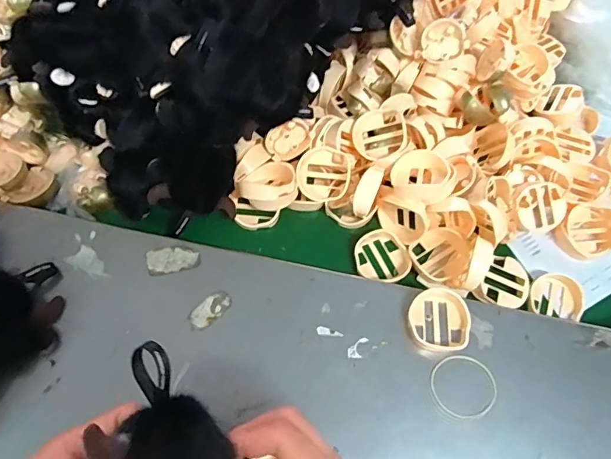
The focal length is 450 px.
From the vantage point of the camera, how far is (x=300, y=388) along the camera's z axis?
1.259 ft

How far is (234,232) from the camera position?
46.7 centimetres

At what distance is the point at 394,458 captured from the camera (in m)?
0.367

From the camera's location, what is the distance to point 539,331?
42.1cm

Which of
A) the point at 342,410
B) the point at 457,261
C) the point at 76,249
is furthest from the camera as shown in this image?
the point at 457,261

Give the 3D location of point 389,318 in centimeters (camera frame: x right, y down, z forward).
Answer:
(7.8, 8.2, 41.3)

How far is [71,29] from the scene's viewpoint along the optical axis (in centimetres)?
38.5

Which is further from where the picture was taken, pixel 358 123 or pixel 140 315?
pixel 358 123

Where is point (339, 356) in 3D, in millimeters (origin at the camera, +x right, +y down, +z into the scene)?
(30, 113, 397)

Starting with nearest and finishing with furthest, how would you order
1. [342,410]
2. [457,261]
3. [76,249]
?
[342,410], [76,249], [457,261]

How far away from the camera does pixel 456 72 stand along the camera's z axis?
49.2cm

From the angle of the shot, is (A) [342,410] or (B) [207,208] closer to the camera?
(A) [342,410]

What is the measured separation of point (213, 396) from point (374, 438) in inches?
5.49

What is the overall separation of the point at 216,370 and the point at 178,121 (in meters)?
0.224

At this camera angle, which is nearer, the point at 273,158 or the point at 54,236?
the point at 54,236

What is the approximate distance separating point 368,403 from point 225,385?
0.123 metres

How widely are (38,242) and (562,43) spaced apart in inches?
26.11

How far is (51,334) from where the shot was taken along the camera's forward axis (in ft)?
1.254

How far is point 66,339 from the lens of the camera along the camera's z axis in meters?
0.384

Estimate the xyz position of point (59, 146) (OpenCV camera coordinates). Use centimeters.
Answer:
(-26.4, -8.9, 47.8)

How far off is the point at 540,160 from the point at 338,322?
293 millimetres

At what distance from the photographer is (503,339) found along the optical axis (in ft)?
1.360

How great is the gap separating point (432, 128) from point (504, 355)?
0.779 ft
